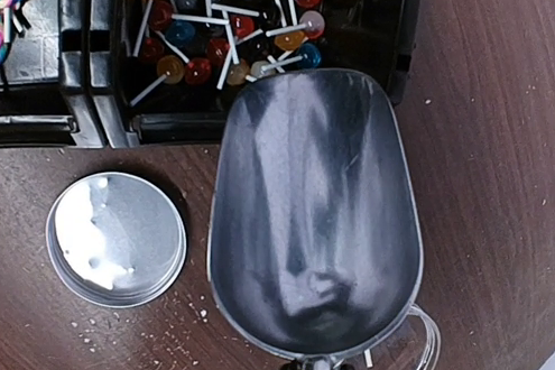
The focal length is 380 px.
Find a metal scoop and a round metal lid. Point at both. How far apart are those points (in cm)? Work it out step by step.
Metal scoop: at (317, 250), depth ≈ 10.8 cm
Round metal lid: at (116, 229), depth ≈ 21.0 cm
Difference in the image plane ≈ 12.2 cm
Depth difference = 21.0 − 10.8 = 10.2 cm
Distance = √(difference in the image plane² + depth difference²) = √(12.2² + 10.2²) = 15.9 cm
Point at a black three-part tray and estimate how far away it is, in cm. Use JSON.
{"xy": [67, 80], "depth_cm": 11.0}
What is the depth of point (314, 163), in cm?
12.2
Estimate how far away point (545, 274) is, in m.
0.427
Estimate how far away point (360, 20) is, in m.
0.175
